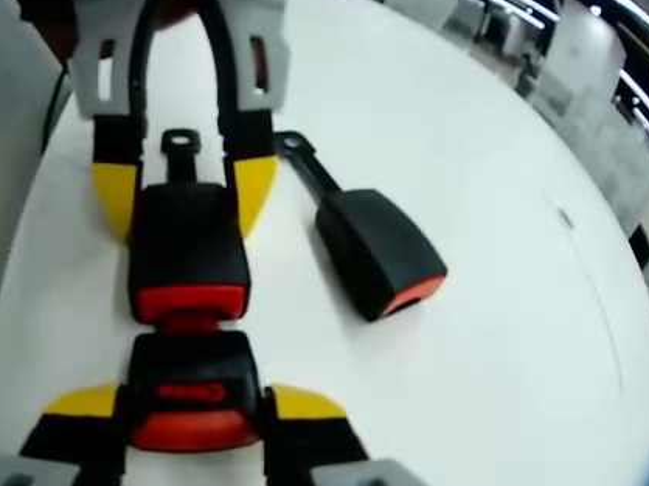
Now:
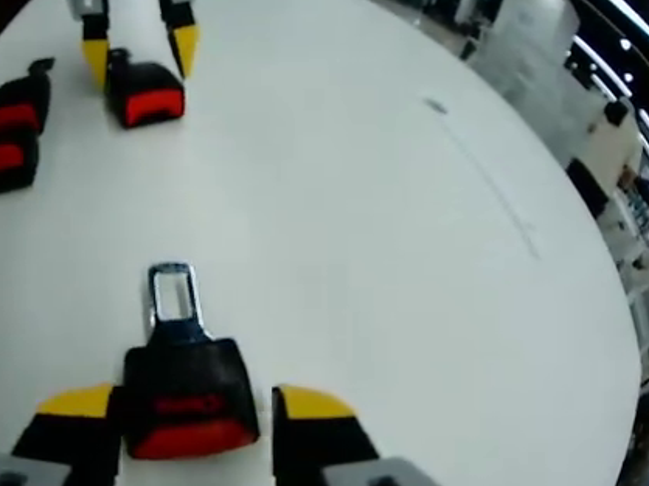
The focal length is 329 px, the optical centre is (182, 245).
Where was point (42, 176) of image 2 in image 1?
hidden
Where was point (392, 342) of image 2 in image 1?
out of view
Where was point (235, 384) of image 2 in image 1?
on the gripper
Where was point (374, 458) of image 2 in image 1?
on the gripper
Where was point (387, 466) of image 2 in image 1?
on the gripper
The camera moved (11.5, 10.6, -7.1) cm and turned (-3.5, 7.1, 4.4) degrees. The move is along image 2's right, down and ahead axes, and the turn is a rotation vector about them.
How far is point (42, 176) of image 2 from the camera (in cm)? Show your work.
Match in image 1: hidden, so can't triangulate
Estimated depth ≈ 20.1 cm
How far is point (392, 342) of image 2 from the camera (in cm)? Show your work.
Match in image 1: out of view, so can't triangulate
Estimated depth ≈ 14.9 cm
